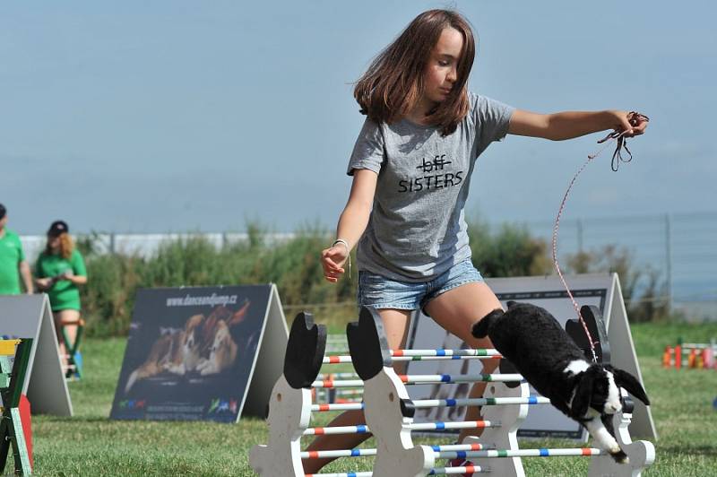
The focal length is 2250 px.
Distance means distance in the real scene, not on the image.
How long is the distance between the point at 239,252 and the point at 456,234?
3699 cm

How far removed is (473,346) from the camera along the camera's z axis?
30.1 feet

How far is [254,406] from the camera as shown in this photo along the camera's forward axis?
18.5m

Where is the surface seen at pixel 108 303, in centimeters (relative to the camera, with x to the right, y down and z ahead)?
(-463, 121, 4169)

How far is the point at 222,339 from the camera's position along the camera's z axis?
61.5 feet

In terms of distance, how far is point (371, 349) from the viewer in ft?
27.1

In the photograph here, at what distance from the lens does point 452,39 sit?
8.81 m

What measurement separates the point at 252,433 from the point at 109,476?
509cm

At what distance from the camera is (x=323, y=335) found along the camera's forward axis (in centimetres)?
837

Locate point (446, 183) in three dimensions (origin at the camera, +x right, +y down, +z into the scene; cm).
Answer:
(35, -22, 898)

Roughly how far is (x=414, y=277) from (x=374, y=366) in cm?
84

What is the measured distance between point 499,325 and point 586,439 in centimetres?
664

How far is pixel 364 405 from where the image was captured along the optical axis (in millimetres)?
8437

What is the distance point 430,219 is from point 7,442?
309cm

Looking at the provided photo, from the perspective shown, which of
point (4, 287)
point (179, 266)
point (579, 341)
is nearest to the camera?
point (579, 341)

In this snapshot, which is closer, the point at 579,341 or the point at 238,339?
the point at 579,341

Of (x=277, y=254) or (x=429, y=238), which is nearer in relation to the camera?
(x=429, y=238)

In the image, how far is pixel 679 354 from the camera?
3241cm

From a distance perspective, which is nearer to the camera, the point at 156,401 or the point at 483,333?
the point at 483,333

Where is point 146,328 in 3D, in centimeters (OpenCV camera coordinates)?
(-188, 80, 1987)

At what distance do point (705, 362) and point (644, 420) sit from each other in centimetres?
1789

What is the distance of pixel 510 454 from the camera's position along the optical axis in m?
8.23

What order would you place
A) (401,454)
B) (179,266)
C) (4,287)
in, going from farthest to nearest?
(179,266)
(4,287)
(401,454)
